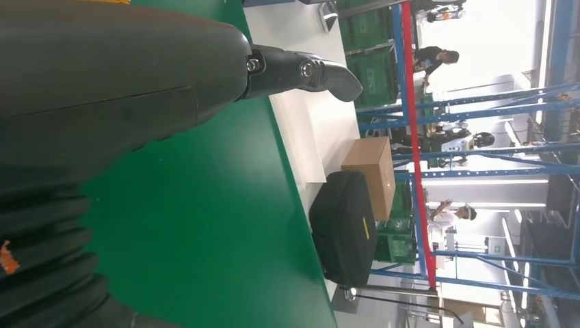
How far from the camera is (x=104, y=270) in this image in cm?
29.0
